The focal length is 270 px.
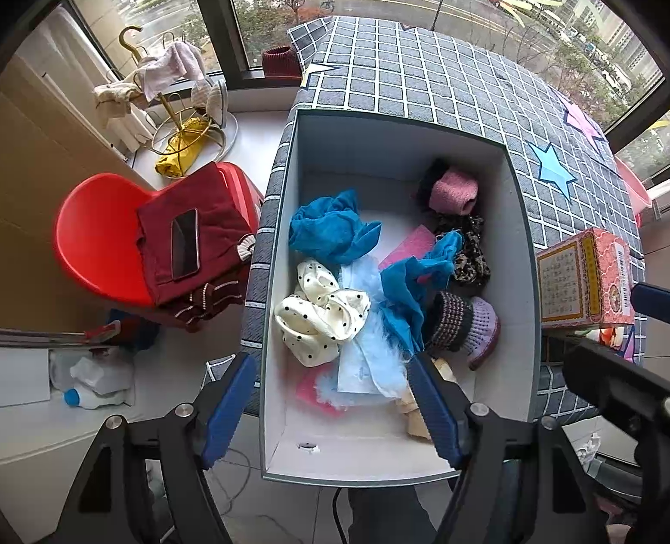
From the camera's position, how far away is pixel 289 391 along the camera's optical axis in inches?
8.68

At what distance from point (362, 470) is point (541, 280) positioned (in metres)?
0.228

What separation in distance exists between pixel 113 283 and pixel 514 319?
24.01 inches

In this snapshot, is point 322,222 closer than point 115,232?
Yes

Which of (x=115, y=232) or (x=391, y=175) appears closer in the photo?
(x=391, y=175)

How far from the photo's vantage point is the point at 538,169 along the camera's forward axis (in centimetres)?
31.3

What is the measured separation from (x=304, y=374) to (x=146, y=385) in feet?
2.907

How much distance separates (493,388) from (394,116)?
0.860 ft

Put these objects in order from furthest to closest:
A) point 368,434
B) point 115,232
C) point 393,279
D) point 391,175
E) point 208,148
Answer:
point 208,148
point 115,232
point 391,175
point 368,434
point 393,279

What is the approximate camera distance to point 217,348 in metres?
0.760

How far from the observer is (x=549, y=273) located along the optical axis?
0.186 meters

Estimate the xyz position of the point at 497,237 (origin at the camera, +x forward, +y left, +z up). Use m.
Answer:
(0.224, -0.160, 0.037)

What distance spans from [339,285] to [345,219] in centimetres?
5.5

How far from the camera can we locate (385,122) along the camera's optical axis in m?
0.202

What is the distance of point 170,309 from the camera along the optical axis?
1.593ft

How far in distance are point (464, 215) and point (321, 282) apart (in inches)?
6.28

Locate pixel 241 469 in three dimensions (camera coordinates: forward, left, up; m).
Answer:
(0.662, 0.314, -0.658)

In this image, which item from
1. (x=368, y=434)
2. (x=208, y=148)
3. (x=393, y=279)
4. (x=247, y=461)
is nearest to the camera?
(x=393, y=279)

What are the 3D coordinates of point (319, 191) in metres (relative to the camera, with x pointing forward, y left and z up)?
(0.278, 0.016, 0.087)

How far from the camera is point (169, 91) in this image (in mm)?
777

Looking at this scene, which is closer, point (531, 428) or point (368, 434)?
point (531, 428)

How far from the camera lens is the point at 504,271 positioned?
210mm

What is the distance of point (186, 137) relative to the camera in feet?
2.688
